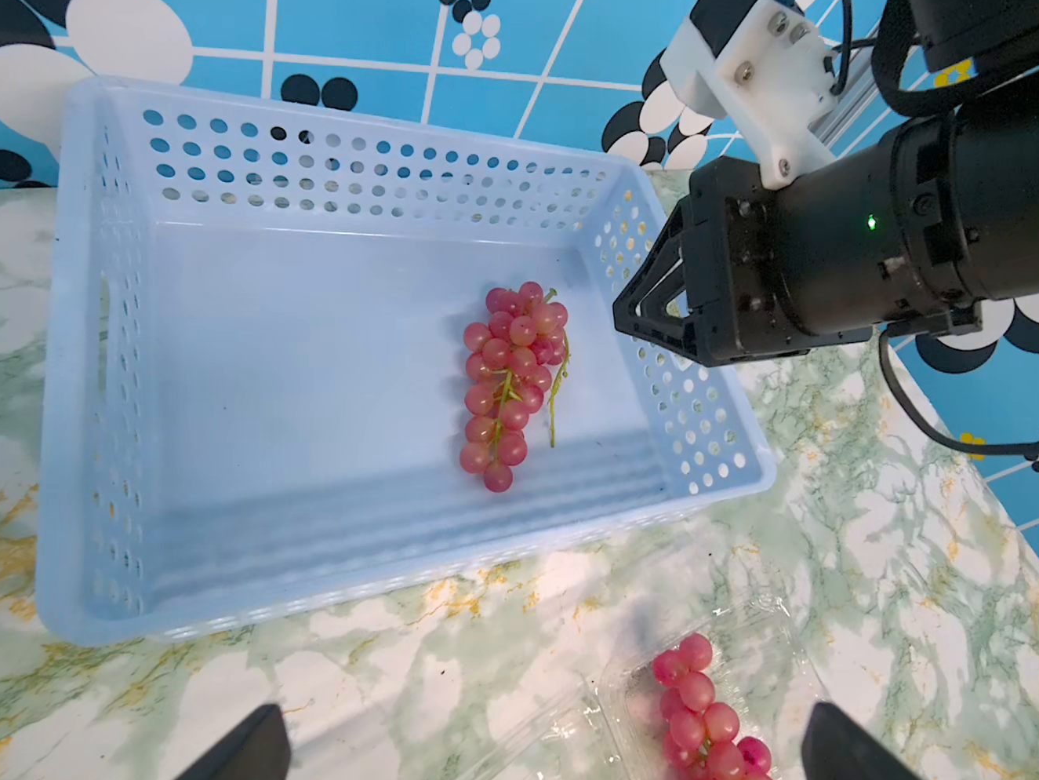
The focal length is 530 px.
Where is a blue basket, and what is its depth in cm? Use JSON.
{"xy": [288, 247], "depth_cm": 35.1}
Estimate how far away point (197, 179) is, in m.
0.314
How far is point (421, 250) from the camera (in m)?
0.394
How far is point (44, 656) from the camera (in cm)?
22.4
